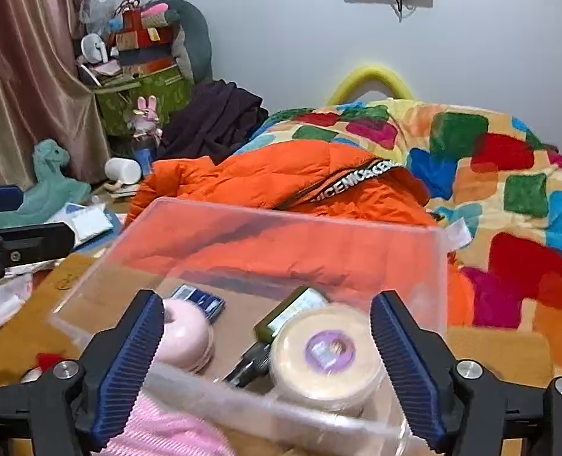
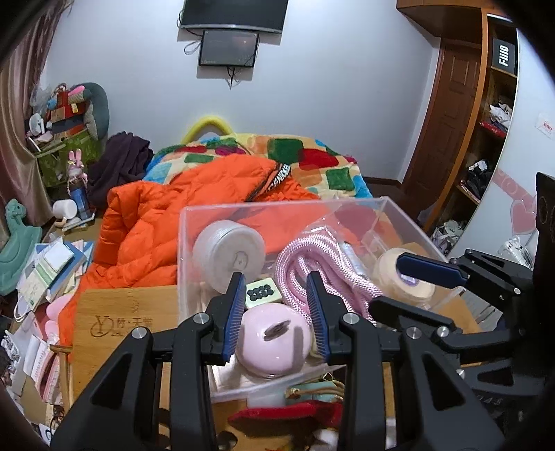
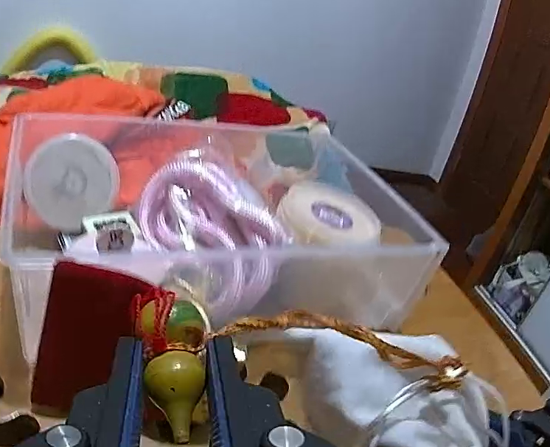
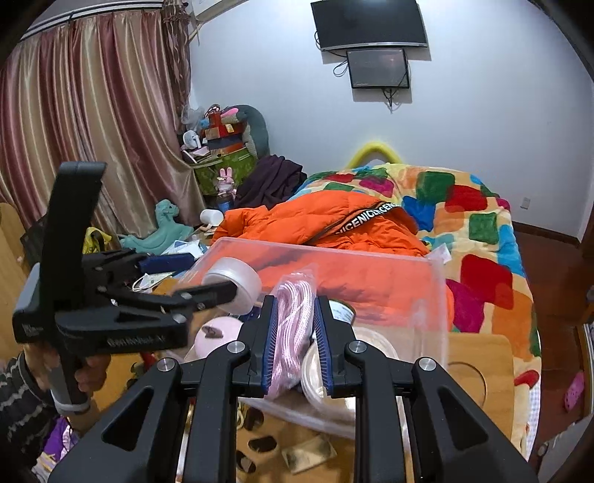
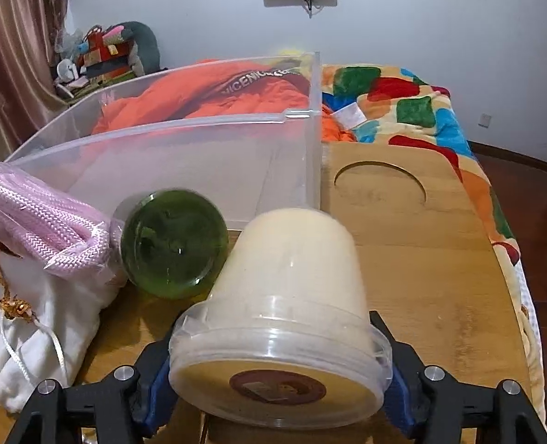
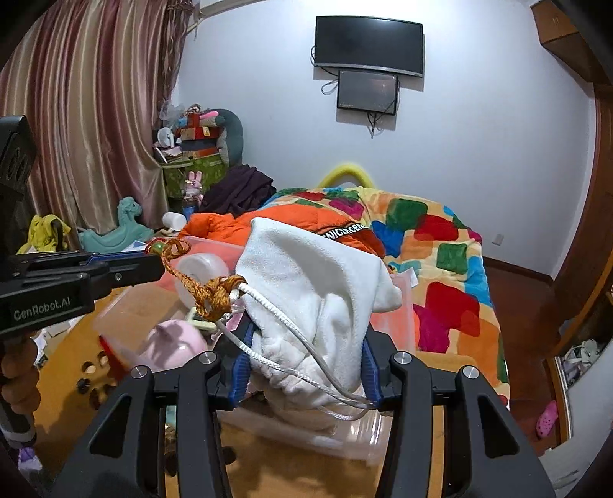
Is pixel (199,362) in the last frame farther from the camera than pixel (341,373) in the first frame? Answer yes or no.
No

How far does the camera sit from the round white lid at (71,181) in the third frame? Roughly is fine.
Approximately 273 millimetres

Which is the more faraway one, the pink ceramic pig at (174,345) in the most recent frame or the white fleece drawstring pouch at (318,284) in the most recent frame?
The pink ceramic pig

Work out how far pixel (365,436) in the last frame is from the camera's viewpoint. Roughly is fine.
Approximately 150 millimetres

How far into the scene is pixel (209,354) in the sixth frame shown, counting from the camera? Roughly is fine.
Approximately 78 millimetres

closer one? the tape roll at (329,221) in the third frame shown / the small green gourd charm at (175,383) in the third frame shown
The small green gourd charm

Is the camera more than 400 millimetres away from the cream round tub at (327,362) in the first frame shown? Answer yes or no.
No

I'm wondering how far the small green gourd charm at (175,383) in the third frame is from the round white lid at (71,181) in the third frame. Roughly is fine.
Approximately 212 millimetres

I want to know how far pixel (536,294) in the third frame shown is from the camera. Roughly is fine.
Approximately 1465 millimetres

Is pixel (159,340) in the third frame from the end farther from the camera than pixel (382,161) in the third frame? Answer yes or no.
No

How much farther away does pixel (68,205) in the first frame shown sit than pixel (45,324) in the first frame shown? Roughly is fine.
Approximately 703 millimetres

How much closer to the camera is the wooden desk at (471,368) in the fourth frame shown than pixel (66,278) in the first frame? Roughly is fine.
207 millimetres

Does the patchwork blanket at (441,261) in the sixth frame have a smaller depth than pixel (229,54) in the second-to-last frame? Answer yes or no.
Yes

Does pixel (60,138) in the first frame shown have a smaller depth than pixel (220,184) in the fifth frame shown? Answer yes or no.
No

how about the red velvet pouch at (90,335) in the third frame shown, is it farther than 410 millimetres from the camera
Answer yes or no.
No

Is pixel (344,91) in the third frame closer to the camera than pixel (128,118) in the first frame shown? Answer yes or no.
No

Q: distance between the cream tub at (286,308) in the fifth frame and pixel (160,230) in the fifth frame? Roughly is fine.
Approximately 71 millimetres

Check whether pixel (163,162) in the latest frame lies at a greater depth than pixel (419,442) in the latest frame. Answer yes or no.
Yes

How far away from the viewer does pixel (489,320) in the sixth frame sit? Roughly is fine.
Approximately 425 millimetres

